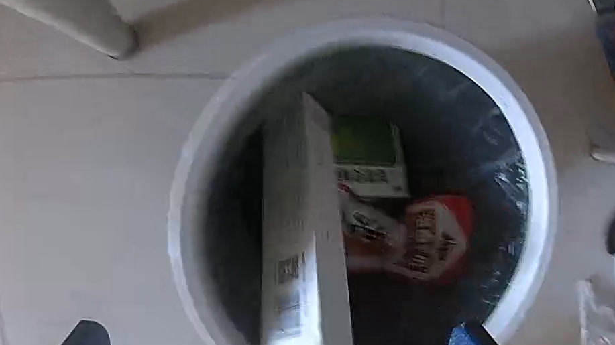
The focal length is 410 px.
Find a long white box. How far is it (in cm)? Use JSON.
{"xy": [308, 245], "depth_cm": 24.2}
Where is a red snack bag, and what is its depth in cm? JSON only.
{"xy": [428, 238], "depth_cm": 34.3}
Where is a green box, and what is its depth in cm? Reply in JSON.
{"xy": [368, 151], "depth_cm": 36.0}
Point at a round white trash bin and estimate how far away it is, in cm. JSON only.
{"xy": [200, 124], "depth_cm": 22.5}
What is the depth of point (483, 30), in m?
0.496
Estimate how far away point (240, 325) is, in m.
0.252
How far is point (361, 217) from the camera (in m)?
0.349
